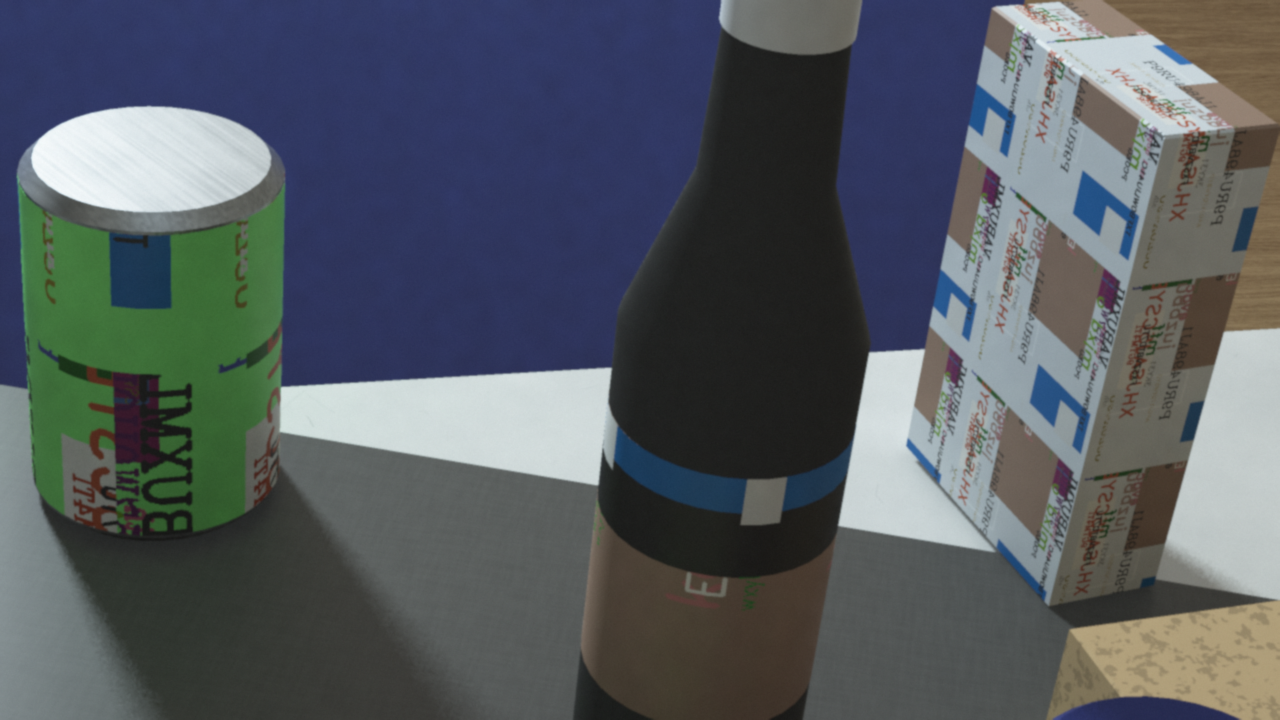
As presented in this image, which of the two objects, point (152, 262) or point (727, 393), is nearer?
point (727, 393)

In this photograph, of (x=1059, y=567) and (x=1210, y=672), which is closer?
(x=1210, y=672)

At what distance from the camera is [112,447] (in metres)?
0.63

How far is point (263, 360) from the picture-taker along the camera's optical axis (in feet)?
2.10

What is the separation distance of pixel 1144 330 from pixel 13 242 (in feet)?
1.94

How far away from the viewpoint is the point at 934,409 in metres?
0.71

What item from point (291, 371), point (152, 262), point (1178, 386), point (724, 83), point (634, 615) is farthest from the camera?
point (291, 371)

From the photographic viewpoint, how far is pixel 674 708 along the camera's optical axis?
0.54 meters

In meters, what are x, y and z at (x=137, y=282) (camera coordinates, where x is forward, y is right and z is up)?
(0.601, -0.137, 0.021)

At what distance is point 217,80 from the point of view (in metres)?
1.01

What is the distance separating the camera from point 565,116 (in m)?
1.06

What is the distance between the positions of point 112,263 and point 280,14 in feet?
1.38

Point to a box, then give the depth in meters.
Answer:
[1084,292], 0.629 meters

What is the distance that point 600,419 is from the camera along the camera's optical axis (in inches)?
29.00

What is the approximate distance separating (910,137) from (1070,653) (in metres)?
0.59

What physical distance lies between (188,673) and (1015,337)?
0.859 ft

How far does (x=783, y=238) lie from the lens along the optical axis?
1.595 ft

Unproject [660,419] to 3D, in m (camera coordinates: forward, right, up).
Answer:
(0.504, 0.005, -0.014)
